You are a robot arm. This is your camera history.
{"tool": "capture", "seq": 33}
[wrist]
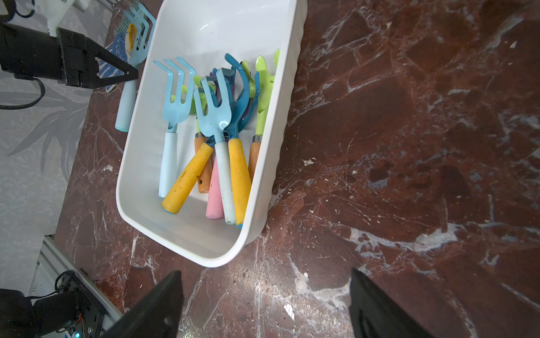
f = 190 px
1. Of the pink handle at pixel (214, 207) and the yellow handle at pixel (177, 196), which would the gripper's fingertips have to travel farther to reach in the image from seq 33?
The yellow handle.
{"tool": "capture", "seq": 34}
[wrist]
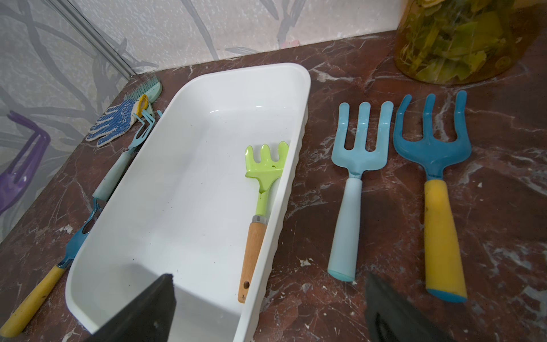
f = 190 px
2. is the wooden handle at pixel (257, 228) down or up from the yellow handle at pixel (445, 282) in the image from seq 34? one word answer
Up.
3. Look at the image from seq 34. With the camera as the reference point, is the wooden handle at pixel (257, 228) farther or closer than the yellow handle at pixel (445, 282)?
Farther.
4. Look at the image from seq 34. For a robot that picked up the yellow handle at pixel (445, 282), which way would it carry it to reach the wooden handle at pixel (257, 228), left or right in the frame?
Left.
